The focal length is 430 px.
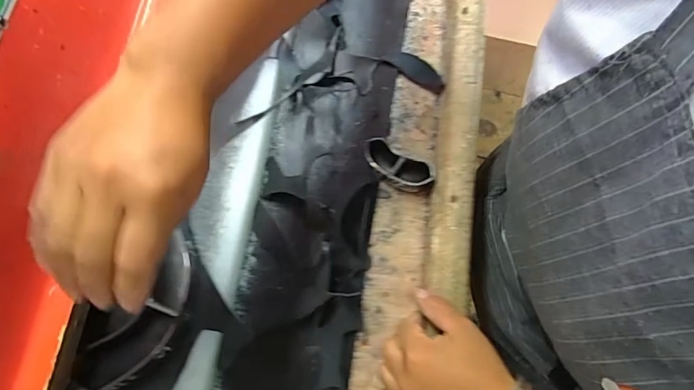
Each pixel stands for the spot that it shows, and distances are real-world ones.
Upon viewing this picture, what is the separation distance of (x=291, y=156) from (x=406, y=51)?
0.191 metres

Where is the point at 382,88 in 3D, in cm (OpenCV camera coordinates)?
(4.2, -12.8, 52.0)

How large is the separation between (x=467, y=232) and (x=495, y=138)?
1085mm

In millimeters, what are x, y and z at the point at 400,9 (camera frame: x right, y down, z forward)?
(68, -235, 551)

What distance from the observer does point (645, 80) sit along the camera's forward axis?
19.6 centimetres

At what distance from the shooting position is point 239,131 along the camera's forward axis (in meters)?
0.489

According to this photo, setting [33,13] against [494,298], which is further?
[494,298]

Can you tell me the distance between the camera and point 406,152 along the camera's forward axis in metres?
0.489

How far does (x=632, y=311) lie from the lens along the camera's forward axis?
0.204m

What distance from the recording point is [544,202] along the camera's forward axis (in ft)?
0.832

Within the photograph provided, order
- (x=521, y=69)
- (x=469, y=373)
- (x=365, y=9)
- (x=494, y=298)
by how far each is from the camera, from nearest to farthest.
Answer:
(x=469, y=373) < (x=494, y=298) < (x=365, y=9) < (x=521, y=69)

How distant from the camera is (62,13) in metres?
0.362

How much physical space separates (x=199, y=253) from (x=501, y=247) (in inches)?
12.82

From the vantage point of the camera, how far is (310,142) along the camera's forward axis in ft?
1.710

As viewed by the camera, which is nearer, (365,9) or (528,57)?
(365,9)

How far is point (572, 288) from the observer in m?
0.243

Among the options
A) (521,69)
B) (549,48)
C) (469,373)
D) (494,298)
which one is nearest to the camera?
(549,48)

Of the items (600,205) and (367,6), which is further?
(367,6)

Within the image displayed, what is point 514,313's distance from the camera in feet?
1.532

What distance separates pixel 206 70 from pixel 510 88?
1.365m

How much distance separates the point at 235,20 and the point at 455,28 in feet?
1.008

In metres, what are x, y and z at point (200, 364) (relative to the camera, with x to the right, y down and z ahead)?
(-0.141, 0.163, 0.417)

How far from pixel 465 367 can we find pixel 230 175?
304mm
